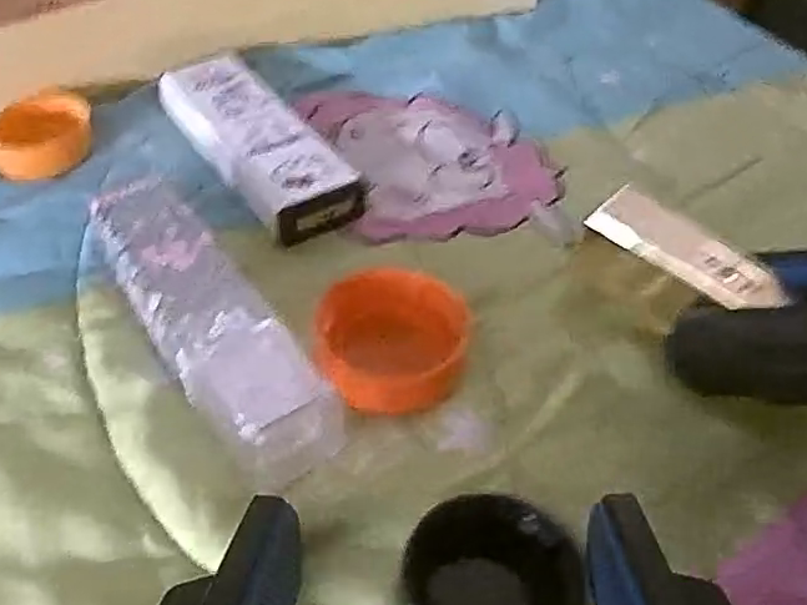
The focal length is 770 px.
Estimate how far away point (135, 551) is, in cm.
12.1
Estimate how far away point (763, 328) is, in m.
0.135
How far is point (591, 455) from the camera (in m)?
0.147
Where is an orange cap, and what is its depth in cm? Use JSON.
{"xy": [392, 331], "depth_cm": 15.5}
